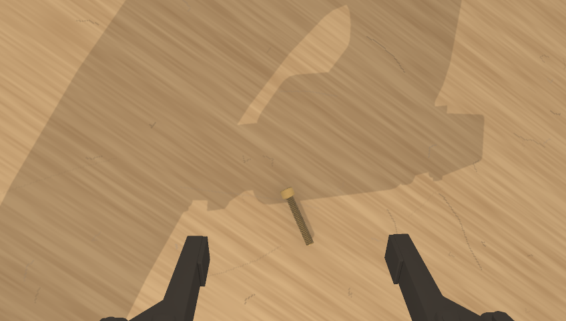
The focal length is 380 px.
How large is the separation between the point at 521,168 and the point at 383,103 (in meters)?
0.081

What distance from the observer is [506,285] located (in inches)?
7.52

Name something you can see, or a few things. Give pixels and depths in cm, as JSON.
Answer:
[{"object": "bolt", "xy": [297, 215], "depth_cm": 17.4}]

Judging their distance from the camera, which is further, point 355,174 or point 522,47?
point 522,47

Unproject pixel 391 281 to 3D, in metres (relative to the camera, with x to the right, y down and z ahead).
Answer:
(0.052, 0.058, 0.182)

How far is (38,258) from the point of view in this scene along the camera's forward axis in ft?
0.525

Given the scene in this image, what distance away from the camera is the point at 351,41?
191 mm

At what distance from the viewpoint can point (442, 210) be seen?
0.190 meters

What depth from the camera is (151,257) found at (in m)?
0.167

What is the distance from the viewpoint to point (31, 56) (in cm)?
16.7

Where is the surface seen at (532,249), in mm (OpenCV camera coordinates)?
(128, 45, 195)

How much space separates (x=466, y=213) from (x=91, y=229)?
177mm

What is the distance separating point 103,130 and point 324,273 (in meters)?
0.119

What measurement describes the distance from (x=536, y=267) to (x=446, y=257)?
0.050 metres

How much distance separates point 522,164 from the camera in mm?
199

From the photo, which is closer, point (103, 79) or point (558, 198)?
point (103, 79)

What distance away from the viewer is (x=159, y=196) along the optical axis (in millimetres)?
170

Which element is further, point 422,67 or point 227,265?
point 422,67
